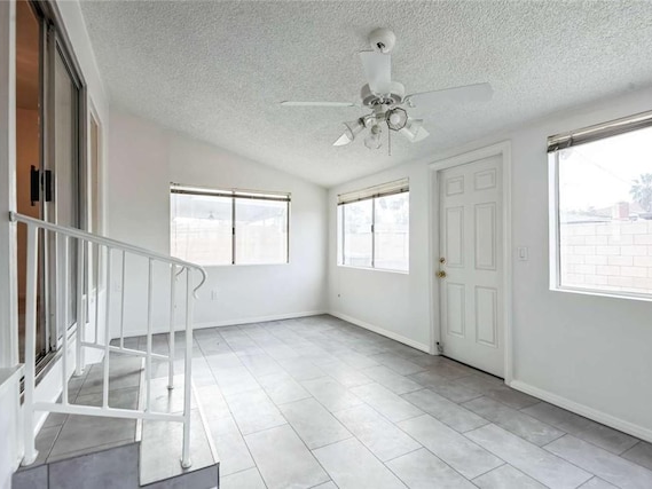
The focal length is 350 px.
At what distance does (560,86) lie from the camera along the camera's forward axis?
2280 mm

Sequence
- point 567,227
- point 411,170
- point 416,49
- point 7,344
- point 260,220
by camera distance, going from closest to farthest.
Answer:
point 7,344
point 416,49
point 567,227
point 411,170
point 260,220

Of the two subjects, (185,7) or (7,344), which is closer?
(7,344)

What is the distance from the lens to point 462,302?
3.54 m

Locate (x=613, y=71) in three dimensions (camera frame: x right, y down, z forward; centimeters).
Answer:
(175, -105, 204)

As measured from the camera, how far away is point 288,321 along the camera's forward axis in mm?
5407

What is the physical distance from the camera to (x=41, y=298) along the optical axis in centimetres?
195

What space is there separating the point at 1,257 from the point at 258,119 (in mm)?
2891

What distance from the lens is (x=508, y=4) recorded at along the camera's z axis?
5.66ft

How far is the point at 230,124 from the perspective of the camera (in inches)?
160

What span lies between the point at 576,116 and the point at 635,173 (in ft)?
1.86

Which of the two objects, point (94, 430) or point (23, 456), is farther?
point (94, 430)

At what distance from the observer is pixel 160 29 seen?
8.30ft

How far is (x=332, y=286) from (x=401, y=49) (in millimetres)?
4137

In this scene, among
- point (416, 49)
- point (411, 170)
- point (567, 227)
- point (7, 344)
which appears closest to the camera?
point (7, 344)

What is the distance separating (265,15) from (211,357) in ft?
10.5

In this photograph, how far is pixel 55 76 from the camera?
2.12 metres

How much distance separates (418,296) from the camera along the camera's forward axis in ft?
13.1

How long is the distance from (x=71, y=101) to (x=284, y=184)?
3144 mm

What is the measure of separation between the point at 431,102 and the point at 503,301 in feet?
6.64

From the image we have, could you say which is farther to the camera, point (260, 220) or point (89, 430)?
point (260, 220)

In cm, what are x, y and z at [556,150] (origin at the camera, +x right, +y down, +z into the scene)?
(177, -72, 260)

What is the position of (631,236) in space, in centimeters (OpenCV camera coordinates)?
(206, -5, 226)
